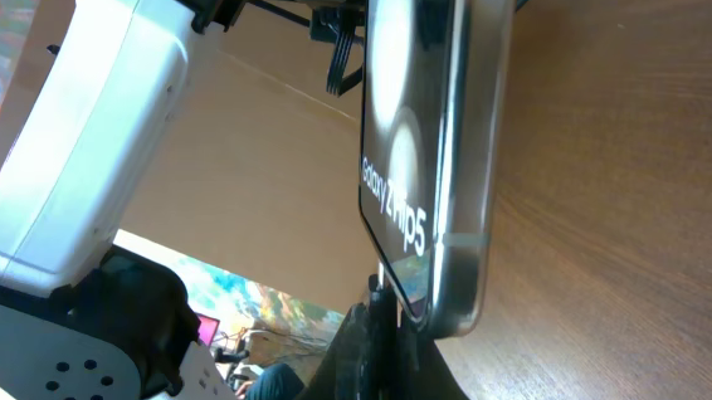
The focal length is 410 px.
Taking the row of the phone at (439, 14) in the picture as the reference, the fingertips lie below it.
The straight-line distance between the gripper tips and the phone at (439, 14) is 0.071 metres.
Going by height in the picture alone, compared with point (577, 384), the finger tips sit higher.
